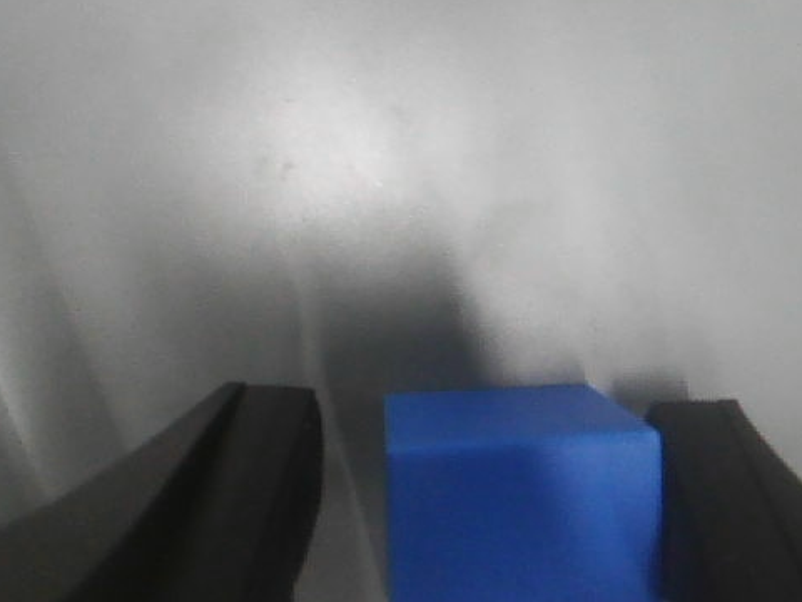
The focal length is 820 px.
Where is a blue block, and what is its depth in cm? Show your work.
Location: (525, 490)
Edges: (390, 546), (659, 541)
Size in pixels = √((659 - 390)² + (546 - 541)²) = 269 px
True size ≈ 3.3 cm
Distance = focal length · true size / size in pixels = 820 · 3.3 / 269 = 10.1 cm
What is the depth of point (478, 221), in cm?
13.9
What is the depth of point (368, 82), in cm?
13.7
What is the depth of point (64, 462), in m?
0.133
